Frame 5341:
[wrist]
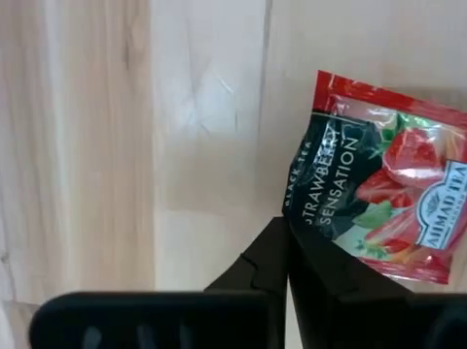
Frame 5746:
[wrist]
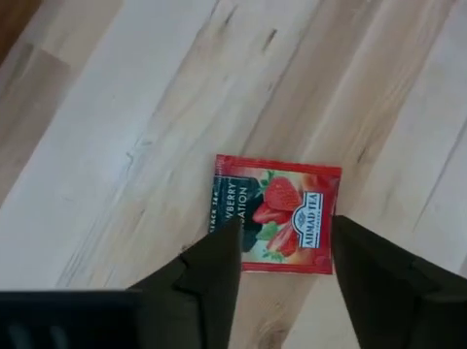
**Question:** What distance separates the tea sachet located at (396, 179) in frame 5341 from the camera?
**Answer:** Somewhere near 9.9 centimeters.

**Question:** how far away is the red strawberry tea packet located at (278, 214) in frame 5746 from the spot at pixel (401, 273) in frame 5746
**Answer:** Around 12.0 centimeters, point to point.

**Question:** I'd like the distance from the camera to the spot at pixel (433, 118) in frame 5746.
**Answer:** The depth is 19.4 centimeters.

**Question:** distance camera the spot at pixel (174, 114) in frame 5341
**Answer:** 12.5 centimeters, roughly.

